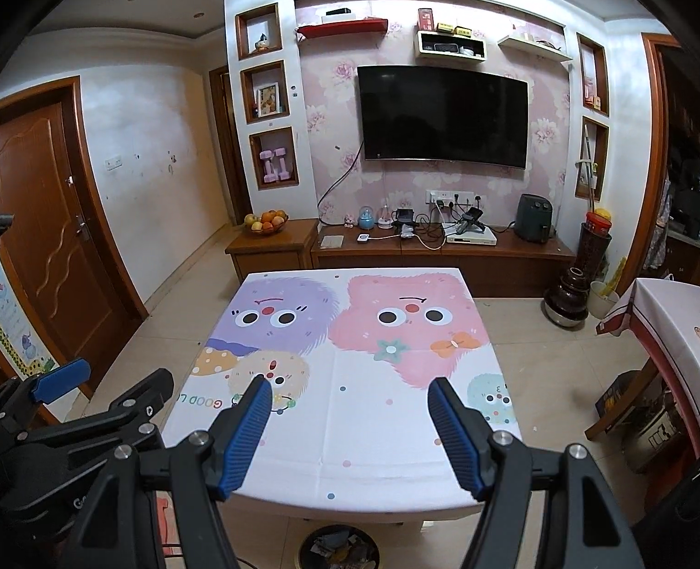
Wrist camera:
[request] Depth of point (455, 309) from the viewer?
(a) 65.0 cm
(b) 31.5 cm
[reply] a
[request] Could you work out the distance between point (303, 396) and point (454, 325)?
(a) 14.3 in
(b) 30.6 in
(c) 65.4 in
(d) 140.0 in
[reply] a
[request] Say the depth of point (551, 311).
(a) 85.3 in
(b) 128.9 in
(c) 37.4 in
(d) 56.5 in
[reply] d
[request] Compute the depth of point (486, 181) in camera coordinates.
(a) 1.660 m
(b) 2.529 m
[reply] a
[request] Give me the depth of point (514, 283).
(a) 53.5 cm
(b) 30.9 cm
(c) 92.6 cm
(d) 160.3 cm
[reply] d
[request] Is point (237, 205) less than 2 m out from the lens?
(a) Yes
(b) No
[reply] b
